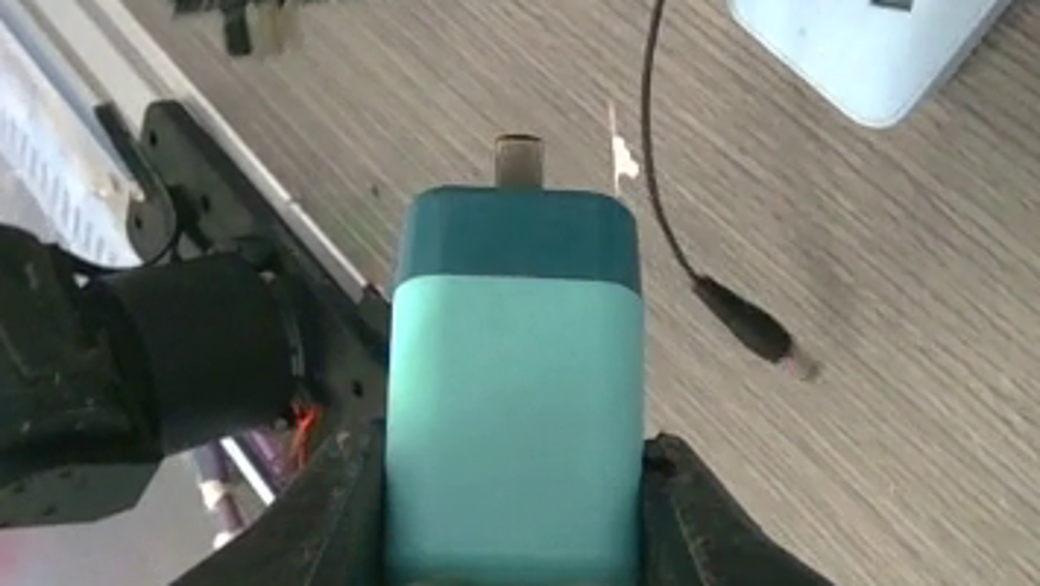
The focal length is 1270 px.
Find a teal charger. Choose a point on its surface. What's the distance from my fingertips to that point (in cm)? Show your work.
Where the fingertips would meet: at (518, 459), depth ≈ 14.9 cm
Teal charger: at (520, 303), depth ≈ 13.2 cm
Ahead = object depth - fingertip depth = 13.2 - 14.9 = -1.7 cm
Right of the fingertips ≈ 0.1 cm
Down from the fingertips ≈ -1.8 cm
Distance = sqrt(ahead^2 + right^2 + down^2) = sqrt((-1.7)^2 + 0.1^2 + (-1.8)^2) = 2.5 cm
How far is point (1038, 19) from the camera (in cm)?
23.6
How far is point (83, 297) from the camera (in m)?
0.39
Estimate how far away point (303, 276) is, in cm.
42.4
